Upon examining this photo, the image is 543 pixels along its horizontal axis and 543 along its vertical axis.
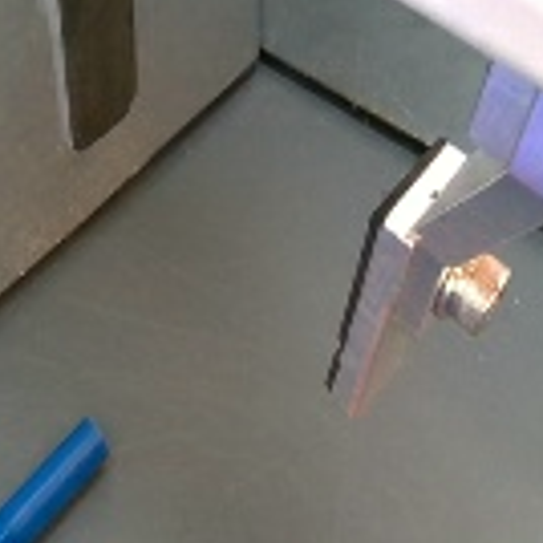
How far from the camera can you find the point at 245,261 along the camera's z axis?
312 mm

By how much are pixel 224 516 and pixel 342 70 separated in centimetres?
21.6

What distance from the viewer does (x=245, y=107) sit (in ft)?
1.247

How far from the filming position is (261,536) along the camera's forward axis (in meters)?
0.235

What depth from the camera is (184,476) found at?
0.246 m

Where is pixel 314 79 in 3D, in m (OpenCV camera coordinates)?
(0.023, -0.083, 0.388)

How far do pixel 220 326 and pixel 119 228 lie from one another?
0.235ft

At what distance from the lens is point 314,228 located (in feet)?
1.073

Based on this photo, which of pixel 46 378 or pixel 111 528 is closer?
pixel 111 528

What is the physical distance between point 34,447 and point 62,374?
0.030 meters

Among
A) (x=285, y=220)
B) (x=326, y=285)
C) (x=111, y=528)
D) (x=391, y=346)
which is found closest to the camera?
(x=391, y=346)

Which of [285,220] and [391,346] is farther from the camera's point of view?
[285,220]

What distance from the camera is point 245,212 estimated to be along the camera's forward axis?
0.331m

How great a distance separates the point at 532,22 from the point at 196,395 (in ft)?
0.703

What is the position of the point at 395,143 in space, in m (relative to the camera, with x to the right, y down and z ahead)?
(0.066, -0.051, 0.367)

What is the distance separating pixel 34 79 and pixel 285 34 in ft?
0.515

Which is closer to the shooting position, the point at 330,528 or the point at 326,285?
the point at 330,528

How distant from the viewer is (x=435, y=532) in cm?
24.1

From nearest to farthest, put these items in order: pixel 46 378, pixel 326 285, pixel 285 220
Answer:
pixel 46 378 → pixel 326 285 → pixel 285 220

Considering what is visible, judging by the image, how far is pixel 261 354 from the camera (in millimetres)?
282

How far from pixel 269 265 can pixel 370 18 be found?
130 millimetres

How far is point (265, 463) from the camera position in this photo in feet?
0.827

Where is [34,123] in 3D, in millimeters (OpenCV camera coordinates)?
(-114, -54, 299)
